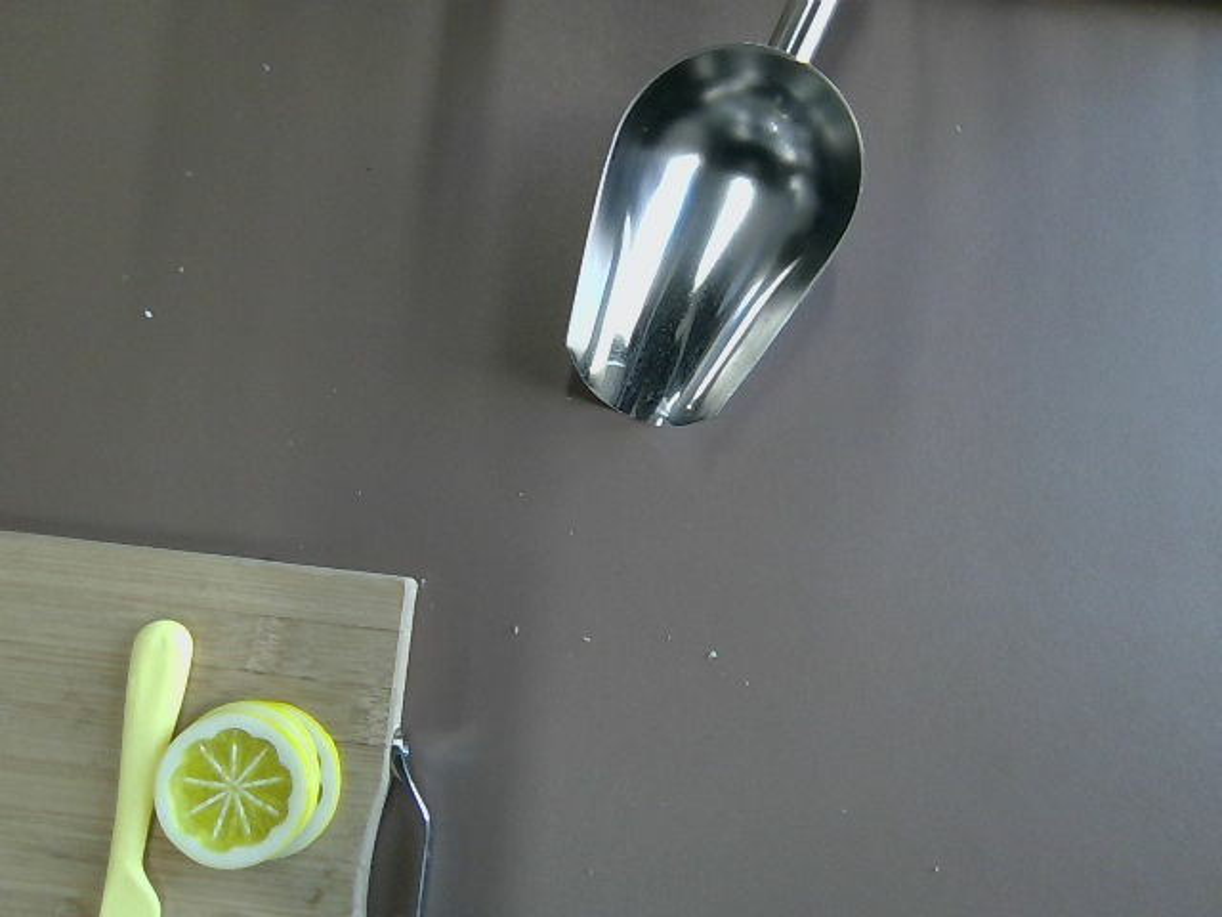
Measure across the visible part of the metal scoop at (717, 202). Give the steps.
Real size ≈ 9.3 cm
Opposite edges: (605, 165), (837, 243)
Size in pixels = √((837 − 605)² + (243 − 165)²) = 245 px
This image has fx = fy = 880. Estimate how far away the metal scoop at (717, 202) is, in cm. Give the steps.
Distance = focal length × real size / size in pixels = 880 × 9.3 / 245 = 33.4 cm
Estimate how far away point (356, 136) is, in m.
0.378
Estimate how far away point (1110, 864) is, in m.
0.346
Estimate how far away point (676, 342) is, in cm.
34.8
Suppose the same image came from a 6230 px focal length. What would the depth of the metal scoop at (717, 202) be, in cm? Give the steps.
Distance = focal length × real size / size in pixels = 6230 × 9.3 / 245 = 236.5 cm
